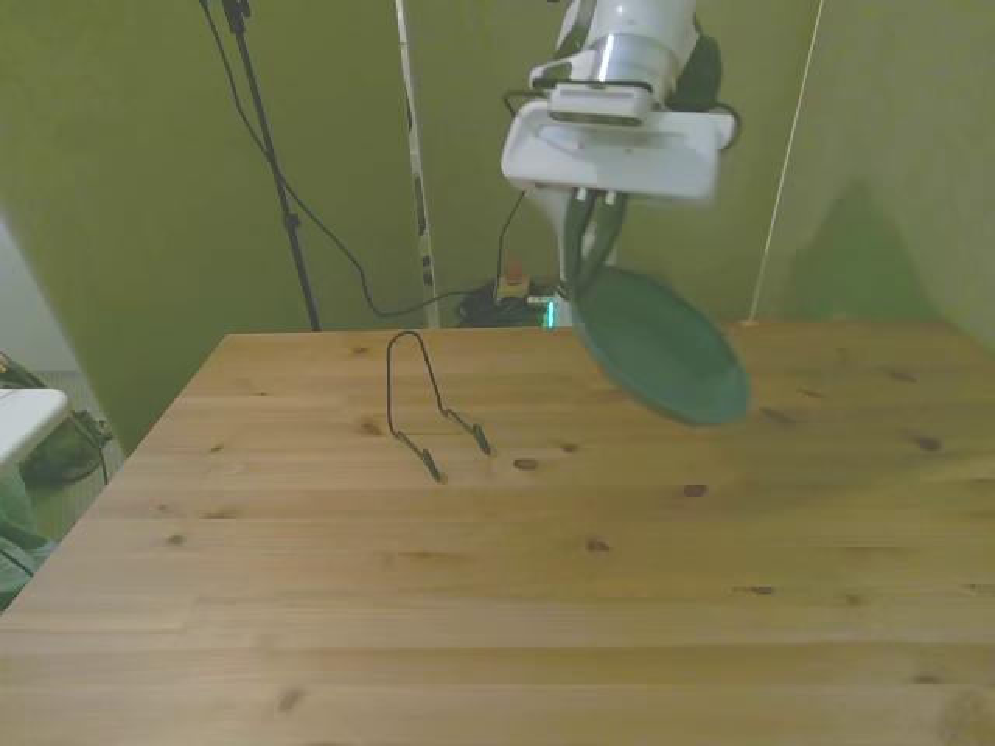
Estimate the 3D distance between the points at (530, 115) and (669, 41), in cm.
13.4
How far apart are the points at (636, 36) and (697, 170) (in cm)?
12.9
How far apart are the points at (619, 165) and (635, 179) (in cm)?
2.0
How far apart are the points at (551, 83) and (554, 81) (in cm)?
0.3
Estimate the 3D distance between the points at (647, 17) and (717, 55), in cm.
14.7
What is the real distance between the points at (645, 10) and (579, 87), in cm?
8.2
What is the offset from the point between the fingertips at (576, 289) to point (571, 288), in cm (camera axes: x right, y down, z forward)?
-0.5, -0.1, -0.5
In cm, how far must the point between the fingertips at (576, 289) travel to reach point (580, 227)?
5.6
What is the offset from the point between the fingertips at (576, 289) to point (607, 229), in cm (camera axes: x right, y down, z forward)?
2.6, -5.2, -1.7
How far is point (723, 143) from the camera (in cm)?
51.8
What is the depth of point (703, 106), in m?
0.53
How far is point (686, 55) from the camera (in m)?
0.62
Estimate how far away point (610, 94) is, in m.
0.53
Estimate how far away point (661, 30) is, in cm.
52.1
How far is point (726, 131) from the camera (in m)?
0.52
